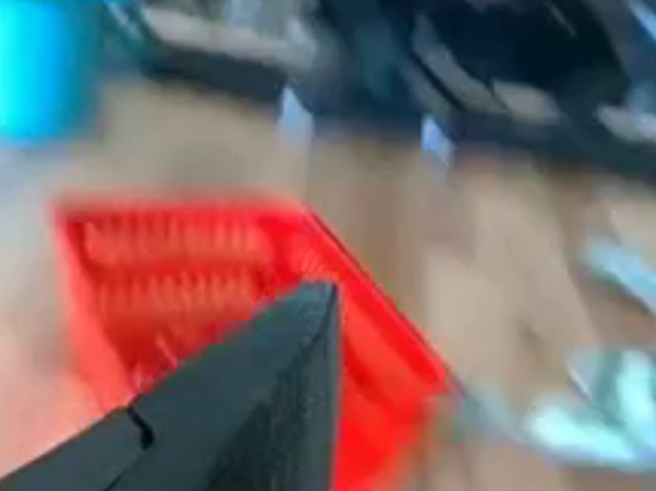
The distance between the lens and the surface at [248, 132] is 69.8 centimetres.
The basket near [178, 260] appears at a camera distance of 44.8 centimetres.
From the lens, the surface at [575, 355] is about 49.4 centimetres away.
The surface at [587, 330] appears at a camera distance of 52.0 centimetres.
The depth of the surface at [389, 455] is 35.7 centimetres.
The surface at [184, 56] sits 76.9 centimetres from the camera.
